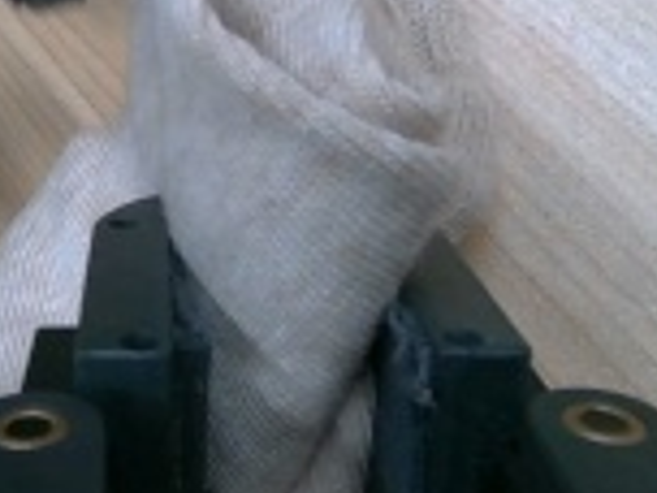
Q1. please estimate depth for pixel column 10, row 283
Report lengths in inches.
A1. 3.6 in

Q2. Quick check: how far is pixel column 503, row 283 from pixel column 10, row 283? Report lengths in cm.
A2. 5.9 cm

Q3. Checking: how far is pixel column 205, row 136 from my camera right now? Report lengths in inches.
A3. 3.3 in

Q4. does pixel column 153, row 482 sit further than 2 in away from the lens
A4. yes

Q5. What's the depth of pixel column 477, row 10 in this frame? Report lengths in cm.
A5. 13.0 cm

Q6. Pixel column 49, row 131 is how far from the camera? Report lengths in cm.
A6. 13.8 cm

